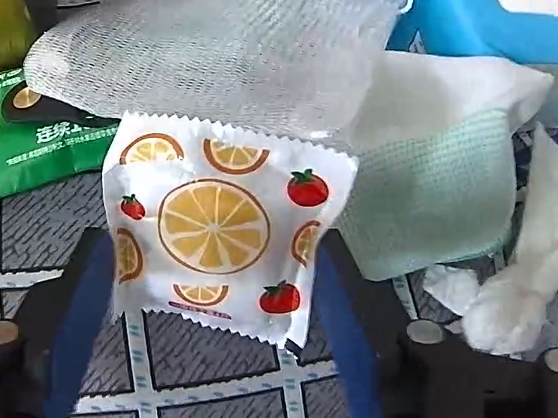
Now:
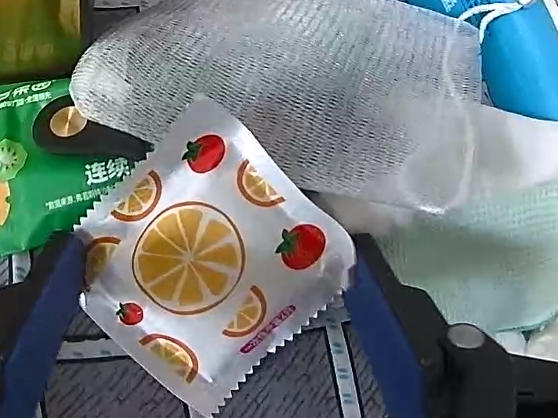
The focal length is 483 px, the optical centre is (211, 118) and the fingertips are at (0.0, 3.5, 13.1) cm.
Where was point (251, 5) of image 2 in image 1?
out of view
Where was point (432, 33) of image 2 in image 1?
out of view
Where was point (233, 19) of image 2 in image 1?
[165, 6]
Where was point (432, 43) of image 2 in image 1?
[349, 8]
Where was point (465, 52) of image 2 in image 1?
[385, 10]
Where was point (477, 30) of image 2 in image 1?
out of view
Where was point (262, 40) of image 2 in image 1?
[187, 21]
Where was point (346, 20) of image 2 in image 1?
out of view
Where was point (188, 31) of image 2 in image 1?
[125, 19]
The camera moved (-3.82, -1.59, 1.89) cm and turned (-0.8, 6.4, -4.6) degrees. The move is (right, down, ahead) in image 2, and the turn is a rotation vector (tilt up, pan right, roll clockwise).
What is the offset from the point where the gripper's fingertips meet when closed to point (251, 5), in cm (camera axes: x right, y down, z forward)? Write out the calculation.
In image 1: out of view, so can't triangulate
Depth by eye ~ 14.9 cm
Right of the camera = (x - centre x) * depth / focal length = (251 - 211) * 14.9 / 483 = 1.2 cm
Down from the camera = (y - centre y) * depth / focal length = (5 - 118) * 14.9 / 483 = -3.5 cm
From the fingertips = (right, down, depth) - fingertips = (1.2, -3.5, 14.9) - (0.0, 3.5, 13.1) = (1.2, -7.0, 1.8) cm
If I closed now, would that point be between the fingertips? no
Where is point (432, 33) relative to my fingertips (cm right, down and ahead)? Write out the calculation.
In image 1: out of view, so can't triangulate
Depth by eye ~ 14.5 cm
Right of the camera ~ 7.2 cm
Down from the camera ~ -2.8 cm
From the fingertips = (right, down, depth) - fingertips = (7.2, -2.8, 14.5) - (0.0, 3.5, 13.1) = (7.2, -6.3, 1.4) cm
If I closed now, would that point be between the fingertips? no
